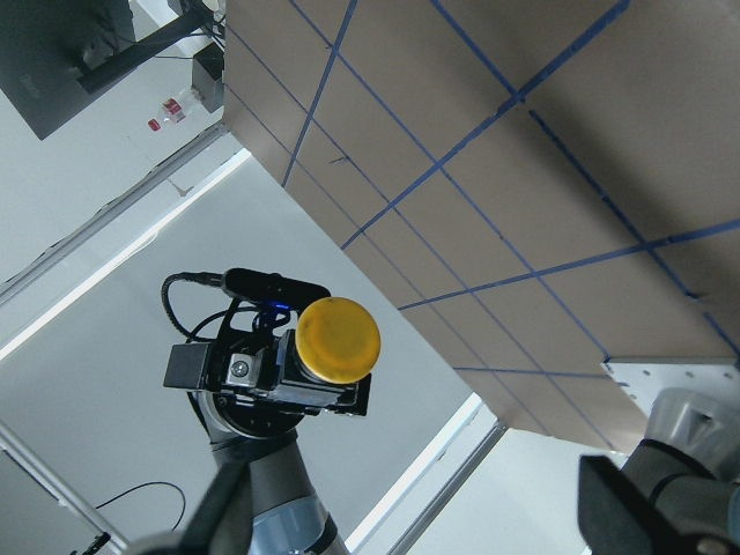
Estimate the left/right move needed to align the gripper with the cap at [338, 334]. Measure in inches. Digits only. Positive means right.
-1.2

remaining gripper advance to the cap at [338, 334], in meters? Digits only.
0.143

